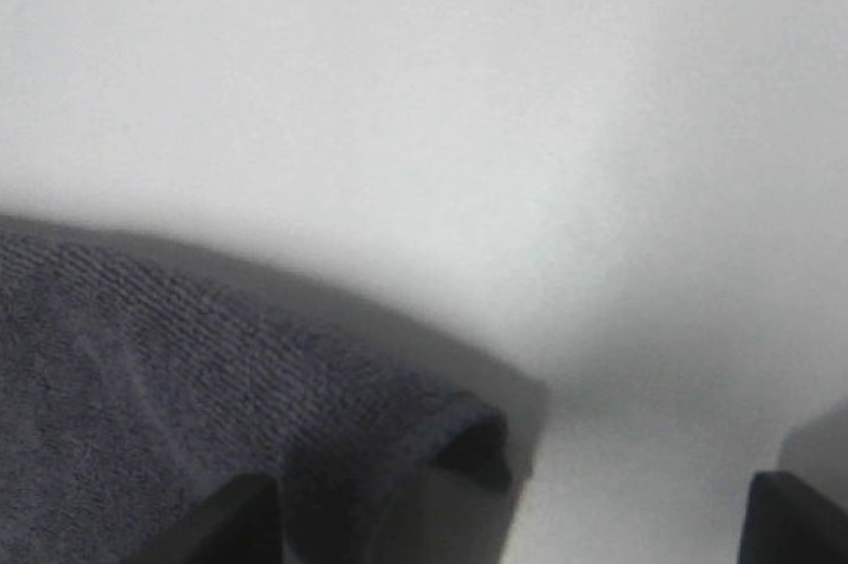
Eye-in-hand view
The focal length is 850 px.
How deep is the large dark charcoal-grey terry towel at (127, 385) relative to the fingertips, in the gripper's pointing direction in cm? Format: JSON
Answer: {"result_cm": 3.2}
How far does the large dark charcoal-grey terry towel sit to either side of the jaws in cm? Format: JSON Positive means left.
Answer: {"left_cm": 6.4}
